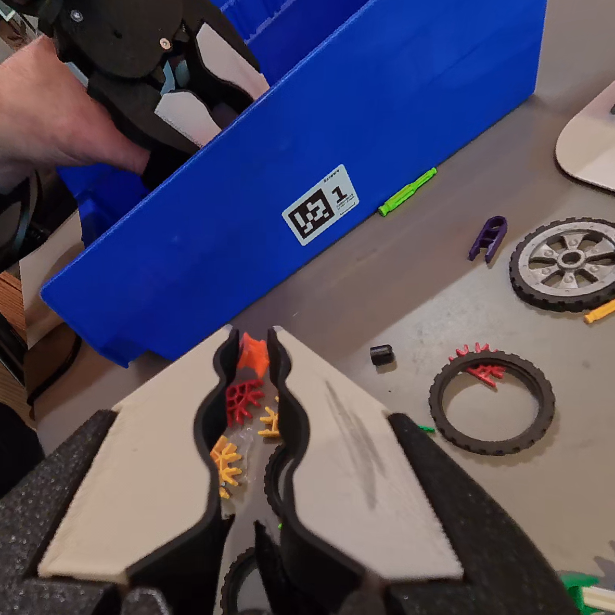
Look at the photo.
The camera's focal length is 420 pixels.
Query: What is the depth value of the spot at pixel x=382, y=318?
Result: 23.0 centimeters
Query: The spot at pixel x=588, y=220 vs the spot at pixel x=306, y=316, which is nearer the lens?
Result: the spot at pixel x=588, y=220
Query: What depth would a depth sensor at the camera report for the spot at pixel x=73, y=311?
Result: 20.8 centimeters
